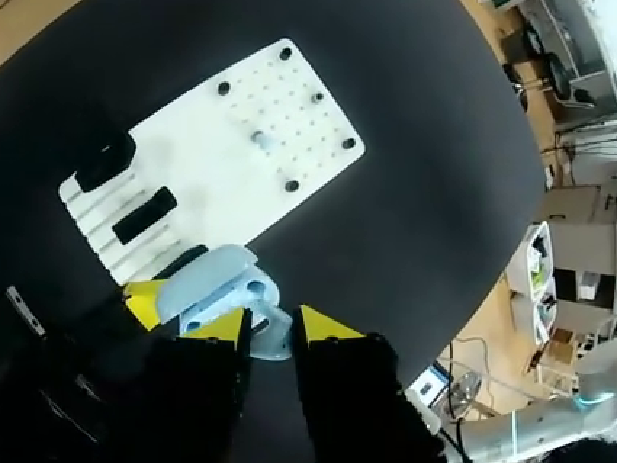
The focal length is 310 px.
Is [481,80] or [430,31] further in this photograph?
[481,80]

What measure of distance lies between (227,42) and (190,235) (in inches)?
8.21

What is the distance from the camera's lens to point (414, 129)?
366 mm

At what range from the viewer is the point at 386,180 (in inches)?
14.03

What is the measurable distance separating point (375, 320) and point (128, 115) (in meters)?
0.364

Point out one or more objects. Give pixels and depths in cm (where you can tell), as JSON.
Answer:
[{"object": "case", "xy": [214, 285], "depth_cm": 11.7}, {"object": "small pale blue earbud", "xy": [269, 333]}]

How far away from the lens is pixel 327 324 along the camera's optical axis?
101 mm

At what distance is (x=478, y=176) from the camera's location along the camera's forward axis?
41.7 centimetres

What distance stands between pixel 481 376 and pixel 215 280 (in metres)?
2.004

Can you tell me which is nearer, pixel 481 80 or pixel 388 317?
pixel 388 317

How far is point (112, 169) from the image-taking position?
224mm

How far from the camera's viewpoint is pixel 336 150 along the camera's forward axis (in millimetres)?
322

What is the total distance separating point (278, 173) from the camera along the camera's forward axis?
0.302 m

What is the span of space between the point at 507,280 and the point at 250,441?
1697mm

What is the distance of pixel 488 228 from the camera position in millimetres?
434

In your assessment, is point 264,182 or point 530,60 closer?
point 264,182

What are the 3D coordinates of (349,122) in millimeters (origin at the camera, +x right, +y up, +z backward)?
(47, 120, -326)

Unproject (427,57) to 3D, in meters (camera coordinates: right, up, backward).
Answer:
(0.179, 0.246, -0.370)
